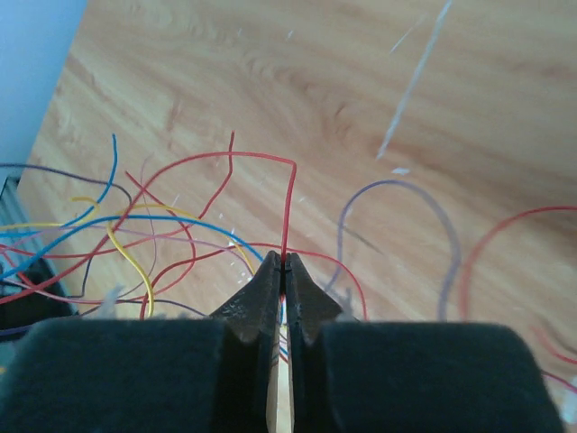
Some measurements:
[request] For my depth test, please say which of the point at x=77, y=244 and the point at x=266, y=309 is the farther object.
[reply] the point at x=77, y=244
[request] Where along the depth axis is the point at x=481, y=220, counting from the camera?
[reply] roughly 8.4 inches
[request] how far away is the point at x=75, y=234 from the camera in this shot
[reply] roughly 19.1 inches
